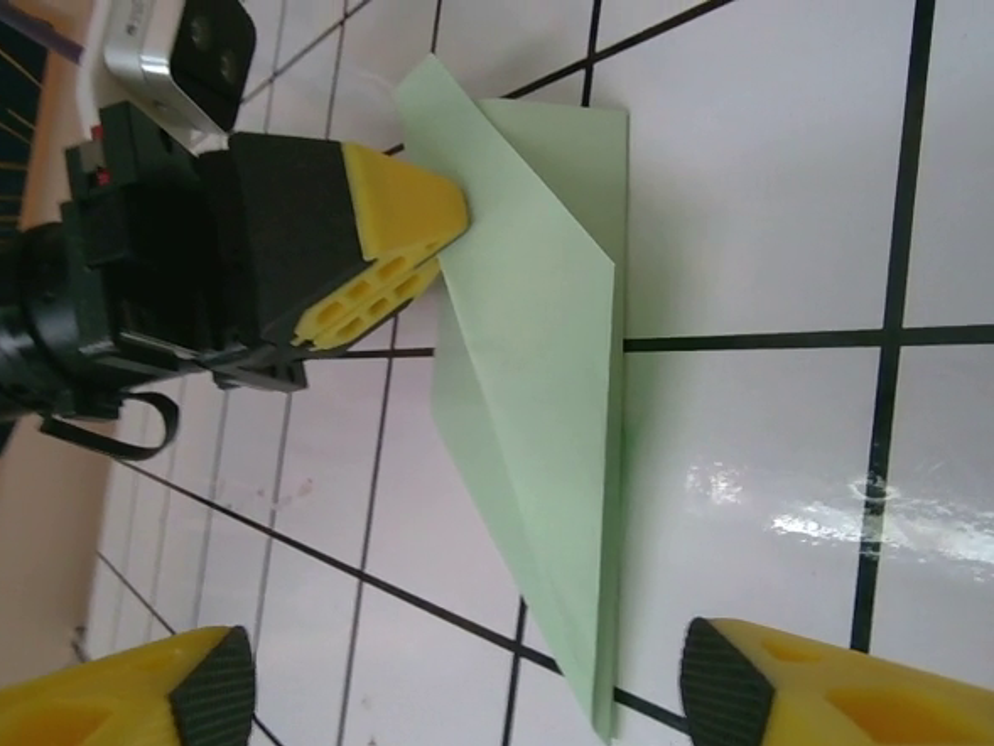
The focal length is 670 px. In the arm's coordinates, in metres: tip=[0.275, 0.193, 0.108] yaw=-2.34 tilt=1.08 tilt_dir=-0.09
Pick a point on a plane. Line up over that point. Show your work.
Plane: pixel (542, 389)
Going straight down, the gripper lands at: (793, 632)
Error right in the picture ≈ -0.048 m
Error up in the picture ≈ 0.067 m
Picture right, in the arm's axes = (cos(yaw), sin(yaw)) = (cos(-2.34), sin(-2.34)) = (-0.696, -0.718)
Picture up, in the arm's axes = (-sin(yaw), cos(yaw)) = (0.718, -0.696)
Move = error right × picture right + error up × picture up = -0.048 × (-0.696, -0.718) + 0.067 × (0.718, -0.696) = (0.082, -0.012) m
Target = tip + move = (0.275, 0.193) + (0.082, -0.012) = (0.357, 0.181) m
Distance to move = √(0.082² + (-0.012)²) = 0.083 m
Lined up already (within 0.02 m)? 0.083 ≥ 0.02, so no
